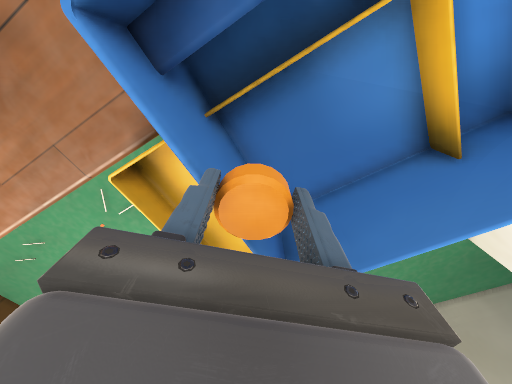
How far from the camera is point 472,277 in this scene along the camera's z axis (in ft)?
5.665

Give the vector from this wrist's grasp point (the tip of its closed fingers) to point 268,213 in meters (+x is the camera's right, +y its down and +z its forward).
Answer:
(0.008, 0.016, -0.016)

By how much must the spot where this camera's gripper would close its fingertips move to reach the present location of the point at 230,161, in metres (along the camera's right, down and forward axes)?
(-0.035, -0.040, 0.125)

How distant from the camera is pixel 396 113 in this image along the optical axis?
0.315m

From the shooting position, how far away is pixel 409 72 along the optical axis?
287 millimetres

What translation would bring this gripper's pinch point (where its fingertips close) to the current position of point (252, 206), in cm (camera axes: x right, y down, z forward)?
(-0.2, 1.1, -1.9)

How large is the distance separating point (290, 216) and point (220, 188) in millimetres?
52

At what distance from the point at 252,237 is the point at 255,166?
0.170 feet

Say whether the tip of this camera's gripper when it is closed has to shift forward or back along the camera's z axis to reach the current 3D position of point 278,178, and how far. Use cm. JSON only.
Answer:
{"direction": "back", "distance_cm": 1.8}

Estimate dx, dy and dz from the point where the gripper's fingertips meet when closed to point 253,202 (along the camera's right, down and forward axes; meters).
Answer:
(-0.002, 0.009, -0.020)

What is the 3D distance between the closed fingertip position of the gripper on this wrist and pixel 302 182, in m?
0.239

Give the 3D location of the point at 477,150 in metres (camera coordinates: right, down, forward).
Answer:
(0.319, -0.060, 0.289)

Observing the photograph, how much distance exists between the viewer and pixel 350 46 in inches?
10.72

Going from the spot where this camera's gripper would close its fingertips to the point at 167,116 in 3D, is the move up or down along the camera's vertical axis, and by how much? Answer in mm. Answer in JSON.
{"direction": "up", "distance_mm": 63}

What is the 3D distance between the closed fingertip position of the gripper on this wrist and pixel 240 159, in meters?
0.189

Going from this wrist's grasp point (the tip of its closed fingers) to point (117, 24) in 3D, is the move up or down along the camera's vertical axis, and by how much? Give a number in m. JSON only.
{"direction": "up", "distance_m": 0.134}

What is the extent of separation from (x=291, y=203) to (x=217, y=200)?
5.0 centimetres

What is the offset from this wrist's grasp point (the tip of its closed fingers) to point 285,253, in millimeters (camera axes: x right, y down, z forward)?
(47, 100, 168)

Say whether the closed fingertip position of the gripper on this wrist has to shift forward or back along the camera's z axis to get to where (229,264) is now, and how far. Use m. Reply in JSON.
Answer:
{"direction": "back", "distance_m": 0.093}

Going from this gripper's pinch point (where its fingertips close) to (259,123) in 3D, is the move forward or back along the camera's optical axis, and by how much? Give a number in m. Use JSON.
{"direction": "forward", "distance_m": 0.169}
